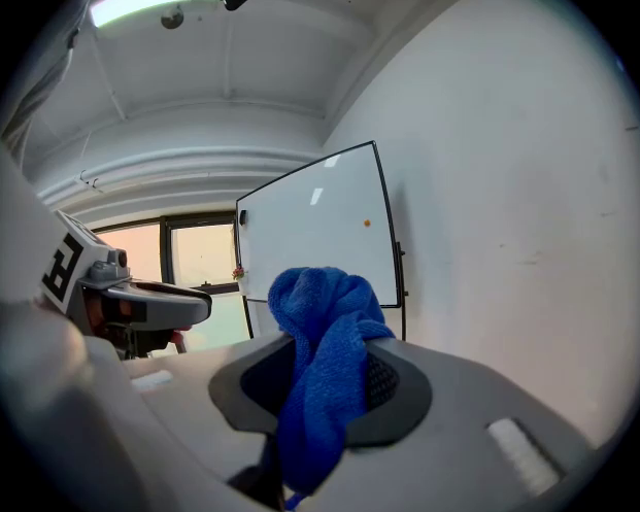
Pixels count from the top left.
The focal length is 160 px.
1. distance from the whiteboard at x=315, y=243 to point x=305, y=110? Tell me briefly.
Best guess: 2.152 m.
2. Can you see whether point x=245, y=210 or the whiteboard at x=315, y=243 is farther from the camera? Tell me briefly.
Probably point x=245, y=210.
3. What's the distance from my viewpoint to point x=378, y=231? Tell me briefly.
It's 0.759 m away.
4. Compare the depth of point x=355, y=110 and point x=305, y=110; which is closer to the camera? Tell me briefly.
Point x=355, y=110 is the nearer one.
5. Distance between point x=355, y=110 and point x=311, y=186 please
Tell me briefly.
Roughly 1.096 m in a straight line.
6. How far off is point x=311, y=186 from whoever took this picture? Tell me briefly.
Its depth is about 0.926 m.
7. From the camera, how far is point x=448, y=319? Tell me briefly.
Around 0.689 m.
